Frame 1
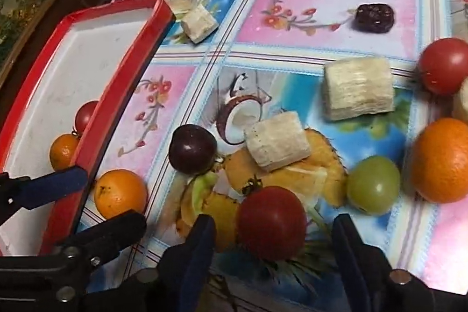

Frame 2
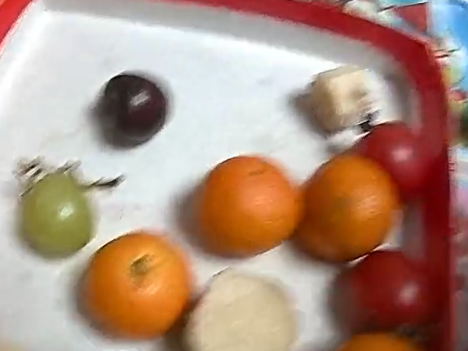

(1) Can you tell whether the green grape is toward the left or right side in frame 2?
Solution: left
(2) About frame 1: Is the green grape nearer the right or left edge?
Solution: right
